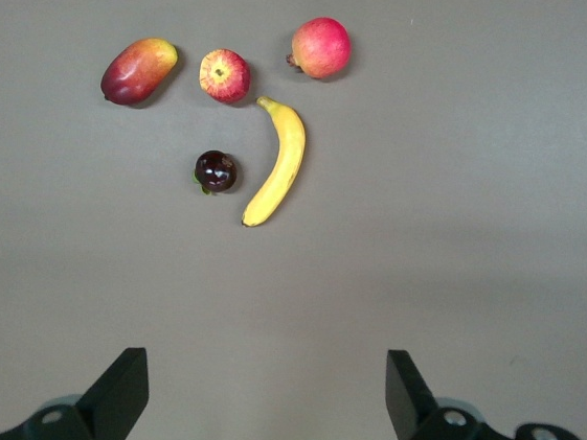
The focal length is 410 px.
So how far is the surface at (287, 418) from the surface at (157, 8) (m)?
Approx. 0.675 m.

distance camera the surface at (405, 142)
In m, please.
Approx. 0.591 m.

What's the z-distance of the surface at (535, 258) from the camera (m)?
Approx. 0.595 m.

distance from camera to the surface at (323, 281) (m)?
Approx. 0.629 m.

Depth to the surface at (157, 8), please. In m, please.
Approx. 0.599 m.

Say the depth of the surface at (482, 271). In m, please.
Approx. 0.605 m.

